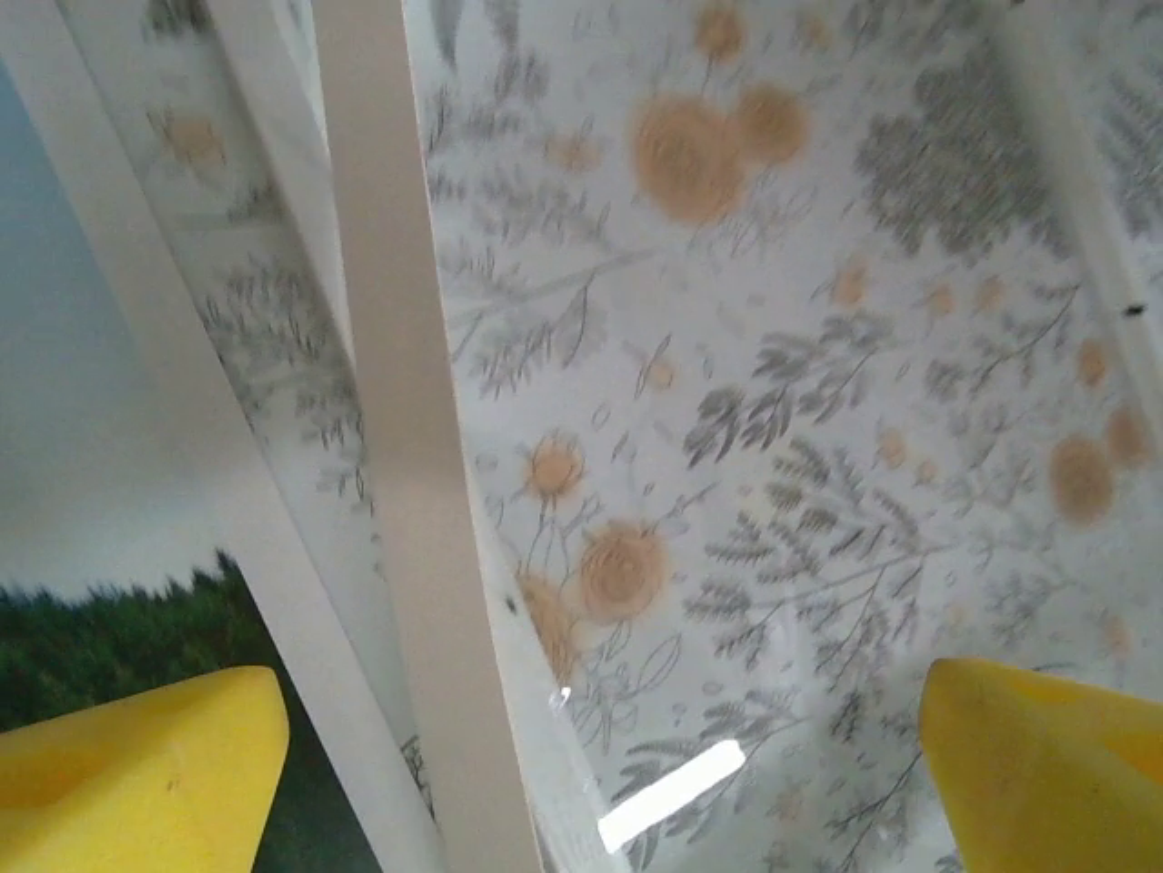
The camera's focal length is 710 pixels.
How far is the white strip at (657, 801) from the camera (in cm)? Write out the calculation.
Real size ≈ 5.2 cm
Opposite edges: (602, 837), (741, 748)
Apparent size = √((741 - 602)² + (837 - 748)²) = 165 px
Distance from the camera = focal length · real size / apparent size = 710 · 5.2 / 165 = 22.4 cm
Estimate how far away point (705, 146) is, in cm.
25.0
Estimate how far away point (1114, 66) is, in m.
0.350
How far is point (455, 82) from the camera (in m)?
0.217
